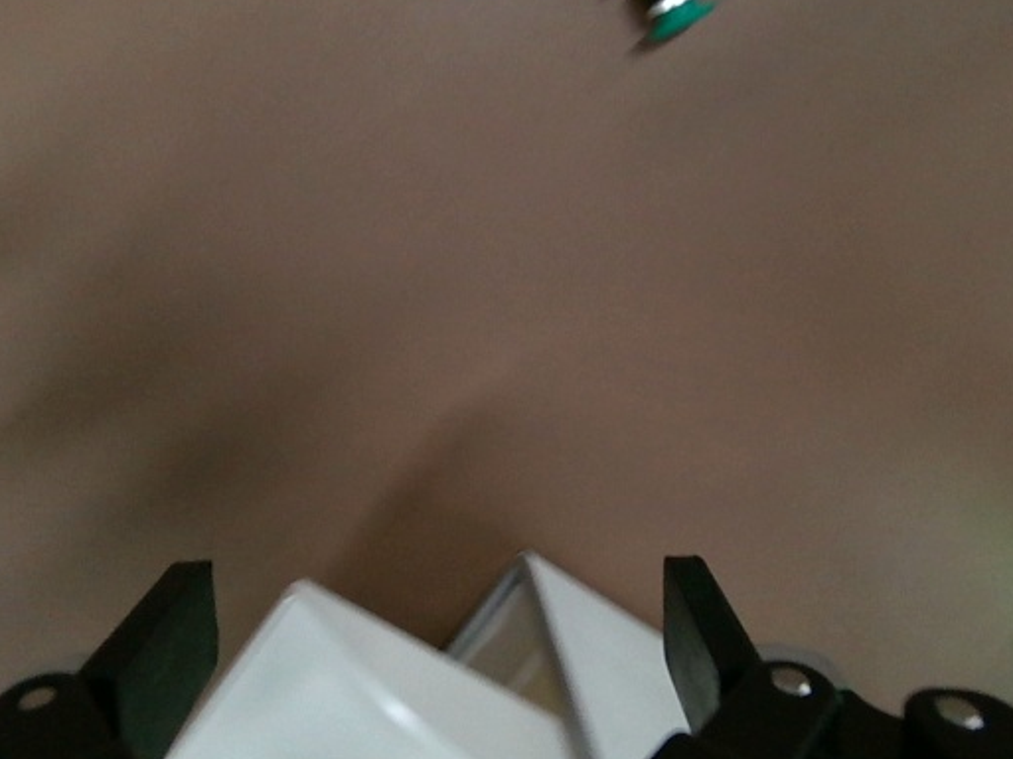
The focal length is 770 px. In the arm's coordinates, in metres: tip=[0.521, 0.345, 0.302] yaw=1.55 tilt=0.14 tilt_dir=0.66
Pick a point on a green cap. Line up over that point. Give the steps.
Green cap: at (668, 24)
Where the gripper would land: (422, 281)
Gap right in the image ≈ 0.140 m
Gap up in the image ≈ 0.145 m
Image right, in the arm's axes = (cos(yaw), sin(yaw)) = (cos(1.55), sin(1.55)) = (0.021, 1.000)
Image up, in the arm's axes = (-sin(yaw), cos(yaw)) = (-1.000, 0.021)
Move = gap right · image right + gap up · image up = 0.140 · (0.021, 1.000) + 0.145 · (-1.000, 0.021) = (-0.142, 0.143) m
New position = tip + move = (0.521, 0.345) + (-0.142, 0.143) = (0.379, 0.488) m
Length of the move = √((-0.142)² + 0.143²) = 0.202 m
Lined up to begin with (within 0.02 m)? 0.202 ≥ 0.02, so no
